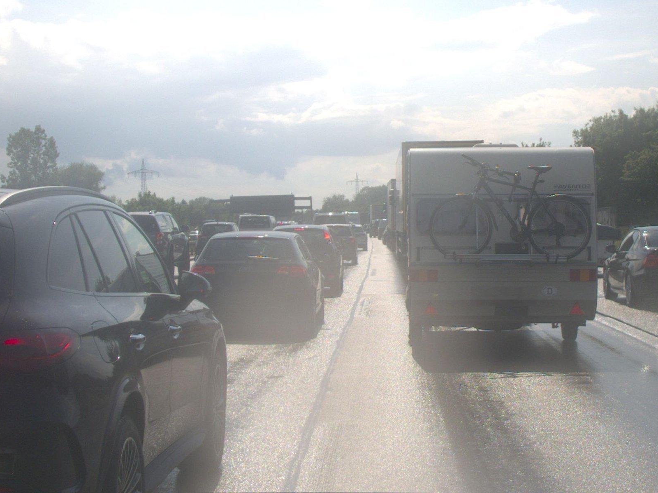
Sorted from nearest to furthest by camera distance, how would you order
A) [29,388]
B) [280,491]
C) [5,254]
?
1. [29,388]
2. [5,254]
3. [280,491]

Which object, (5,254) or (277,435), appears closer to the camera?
(5,254)

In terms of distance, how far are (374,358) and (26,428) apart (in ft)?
37.0

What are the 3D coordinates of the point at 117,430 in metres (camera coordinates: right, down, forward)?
(-0.78, 0.67, 5.19)

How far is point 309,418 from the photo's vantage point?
10835 millimetres

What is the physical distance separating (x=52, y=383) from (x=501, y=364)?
11.3 m

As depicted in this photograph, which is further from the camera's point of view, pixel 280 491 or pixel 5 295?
pixel 280 491

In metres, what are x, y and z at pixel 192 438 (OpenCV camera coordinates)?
(-0.72, 1.01, 7.46)

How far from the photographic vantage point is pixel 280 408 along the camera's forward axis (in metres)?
11.4

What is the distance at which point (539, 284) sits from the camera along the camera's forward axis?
1579cm

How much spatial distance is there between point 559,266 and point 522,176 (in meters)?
1.09

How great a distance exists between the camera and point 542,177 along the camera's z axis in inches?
629

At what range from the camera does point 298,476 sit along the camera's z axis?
27.4 ft

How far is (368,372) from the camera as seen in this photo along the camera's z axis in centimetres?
1428

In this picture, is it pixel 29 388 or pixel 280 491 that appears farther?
pixel 280 491

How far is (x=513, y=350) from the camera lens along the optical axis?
1662cm

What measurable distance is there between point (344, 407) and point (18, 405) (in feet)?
23.6

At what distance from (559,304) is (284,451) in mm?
7175

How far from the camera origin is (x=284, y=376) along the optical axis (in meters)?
13.8

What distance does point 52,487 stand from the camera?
4573 millimetres

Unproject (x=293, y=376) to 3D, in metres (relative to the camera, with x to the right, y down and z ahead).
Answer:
(-0.35, 1.26, 13.76)

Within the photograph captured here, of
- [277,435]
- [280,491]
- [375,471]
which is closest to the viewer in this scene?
[280,491]

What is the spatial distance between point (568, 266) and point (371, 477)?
317 inches
